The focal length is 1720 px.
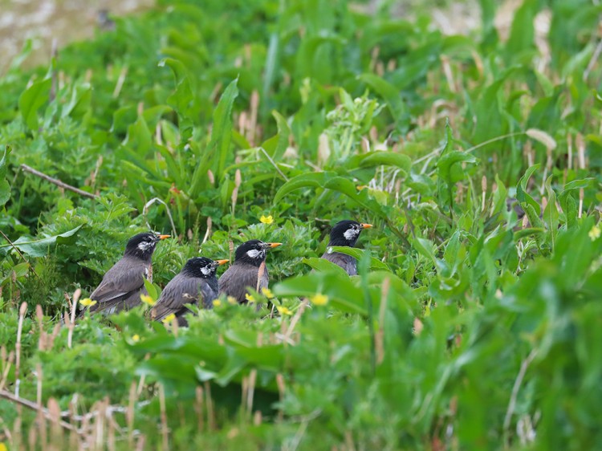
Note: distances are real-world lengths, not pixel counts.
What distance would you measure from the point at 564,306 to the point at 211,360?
216cm

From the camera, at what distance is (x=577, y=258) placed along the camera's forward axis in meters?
7.65

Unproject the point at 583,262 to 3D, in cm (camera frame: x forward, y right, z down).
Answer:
(759, 124, 16)

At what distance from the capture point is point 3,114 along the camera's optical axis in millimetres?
17125

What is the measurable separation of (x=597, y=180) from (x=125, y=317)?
6836mm

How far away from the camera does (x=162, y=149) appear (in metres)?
13.5

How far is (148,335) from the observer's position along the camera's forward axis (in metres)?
8.45

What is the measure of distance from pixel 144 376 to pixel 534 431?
190 centimetres

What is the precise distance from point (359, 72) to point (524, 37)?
2.10 metres

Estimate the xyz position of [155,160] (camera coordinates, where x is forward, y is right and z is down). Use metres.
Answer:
(14.42, -1.22, -0.54)

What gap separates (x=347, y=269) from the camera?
501 inches

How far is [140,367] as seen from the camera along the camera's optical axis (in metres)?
7.86

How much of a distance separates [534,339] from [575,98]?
9.86 metres

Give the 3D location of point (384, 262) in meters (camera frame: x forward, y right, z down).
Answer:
(11.83, 0.58, 0.26)

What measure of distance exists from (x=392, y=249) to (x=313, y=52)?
19.9 feet

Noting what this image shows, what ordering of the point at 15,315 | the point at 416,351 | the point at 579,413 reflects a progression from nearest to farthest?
the point at 579,413 < the point at 416,351 < the point at 15,315

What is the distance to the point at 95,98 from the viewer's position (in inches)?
734

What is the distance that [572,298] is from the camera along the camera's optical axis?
6434mm

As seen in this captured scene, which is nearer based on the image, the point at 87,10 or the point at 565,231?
the point at 565,231

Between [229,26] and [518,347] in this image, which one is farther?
[229,26]

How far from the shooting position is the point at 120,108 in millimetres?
16516

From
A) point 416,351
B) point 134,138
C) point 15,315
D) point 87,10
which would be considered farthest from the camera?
point 87,10
